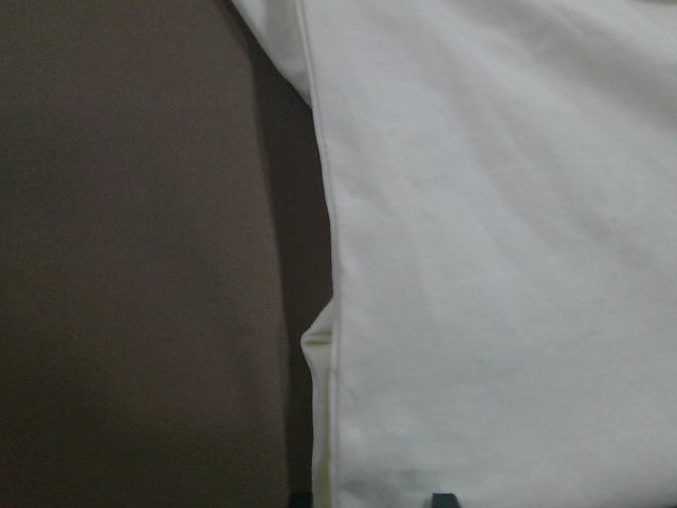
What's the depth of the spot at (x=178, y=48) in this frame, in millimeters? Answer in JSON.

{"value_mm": 194}

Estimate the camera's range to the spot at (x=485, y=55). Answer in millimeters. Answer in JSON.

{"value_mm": 210}

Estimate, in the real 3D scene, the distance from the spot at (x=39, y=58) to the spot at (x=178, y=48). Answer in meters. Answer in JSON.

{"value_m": 0.050}

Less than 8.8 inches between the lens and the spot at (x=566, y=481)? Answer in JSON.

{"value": true}

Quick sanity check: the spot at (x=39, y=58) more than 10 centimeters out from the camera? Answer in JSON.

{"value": true}

